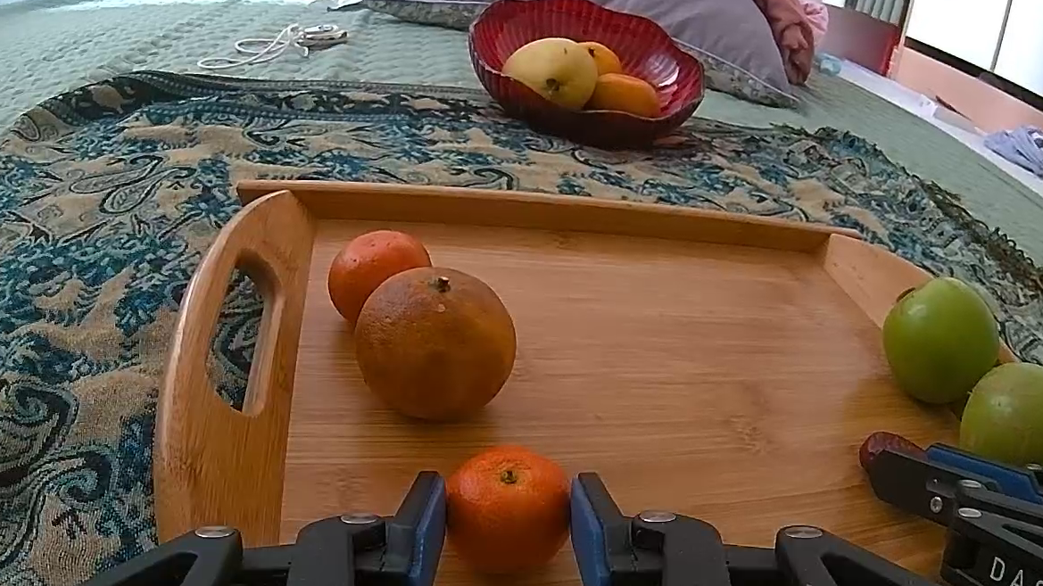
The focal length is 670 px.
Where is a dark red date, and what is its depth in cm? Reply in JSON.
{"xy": [878, 448], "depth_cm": 21.7}
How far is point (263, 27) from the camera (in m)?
0.806
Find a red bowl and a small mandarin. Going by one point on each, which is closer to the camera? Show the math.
Red bowl: at (662, 66), depth ≈ 59.0 cm
Small mandarin: at (506, 506), depth ≈ 15.8 cm
Depths: 15.8 < 59.0
Closer to the camera: small mandarin
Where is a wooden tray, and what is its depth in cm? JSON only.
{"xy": [694, 319], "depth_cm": 29.6}
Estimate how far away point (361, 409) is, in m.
0.218
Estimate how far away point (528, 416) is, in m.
0.228
